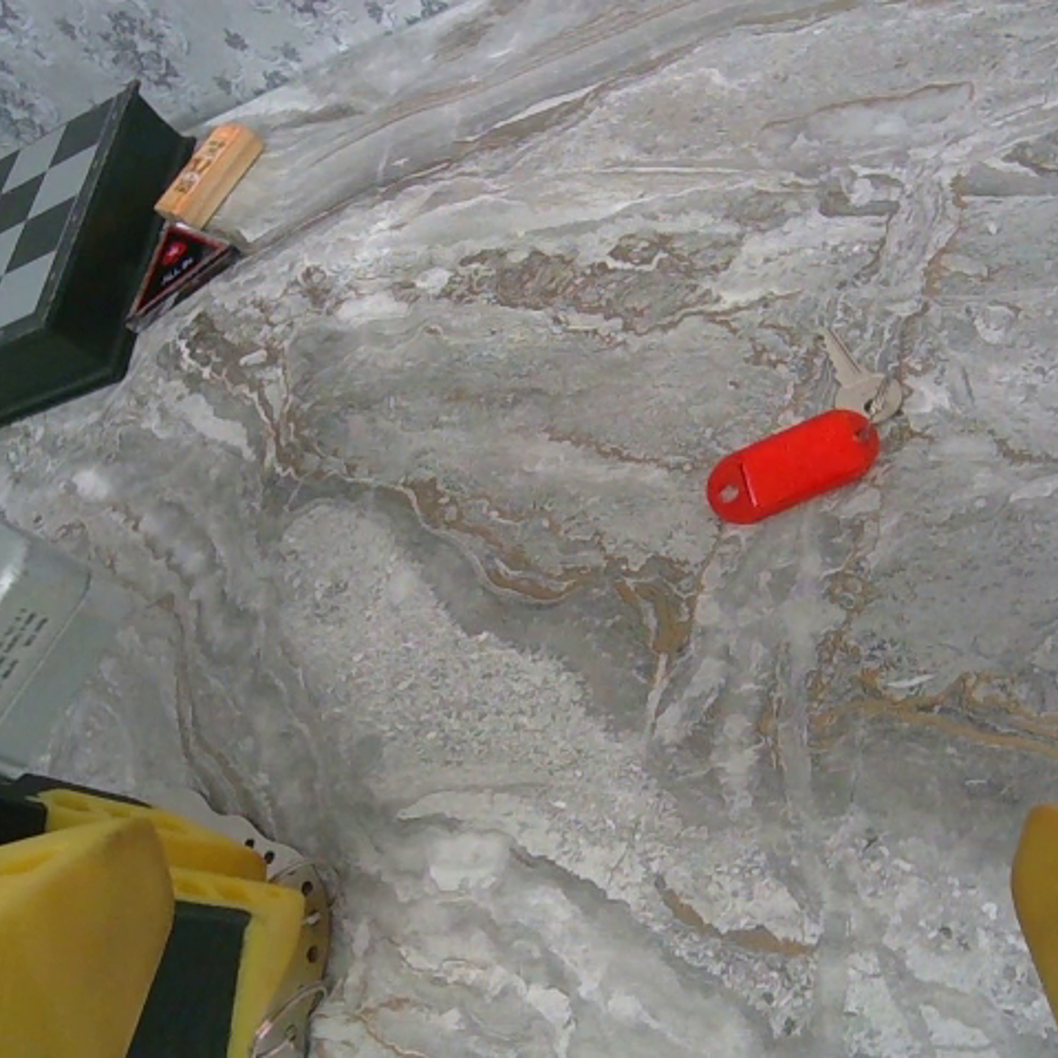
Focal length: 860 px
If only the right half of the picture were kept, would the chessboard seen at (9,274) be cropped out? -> yes
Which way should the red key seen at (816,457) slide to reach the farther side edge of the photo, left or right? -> left
